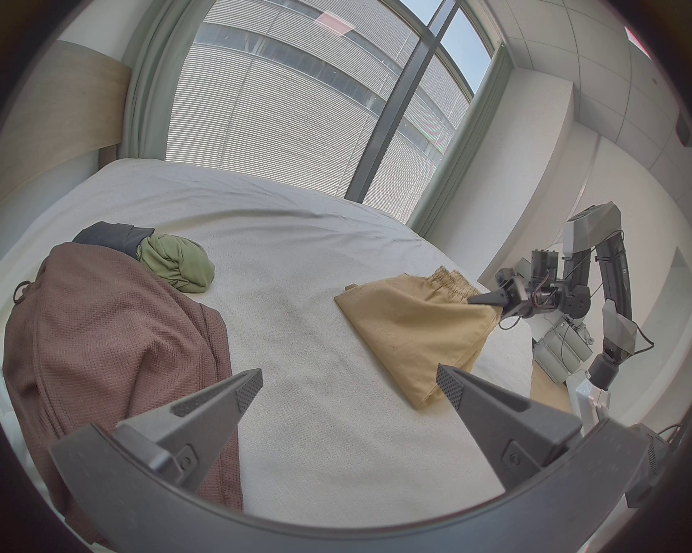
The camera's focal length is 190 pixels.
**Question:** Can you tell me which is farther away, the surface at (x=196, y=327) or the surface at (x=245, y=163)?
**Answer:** Probably the surface at (x=245, y=163).

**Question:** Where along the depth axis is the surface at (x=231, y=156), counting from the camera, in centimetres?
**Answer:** 89.7 centimetres from the camera.

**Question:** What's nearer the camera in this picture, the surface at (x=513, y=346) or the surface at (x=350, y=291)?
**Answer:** I'd say the surface at (x=350, y=291).

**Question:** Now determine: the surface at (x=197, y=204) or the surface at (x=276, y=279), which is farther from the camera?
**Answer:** Probably the surface at (x=197, y=204).

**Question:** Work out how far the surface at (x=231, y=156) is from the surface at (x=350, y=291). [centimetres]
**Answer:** About 117.0 centimetres.

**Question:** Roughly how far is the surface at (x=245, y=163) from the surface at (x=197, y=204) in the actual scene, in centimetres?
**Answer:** Around 79.6 centimetres.

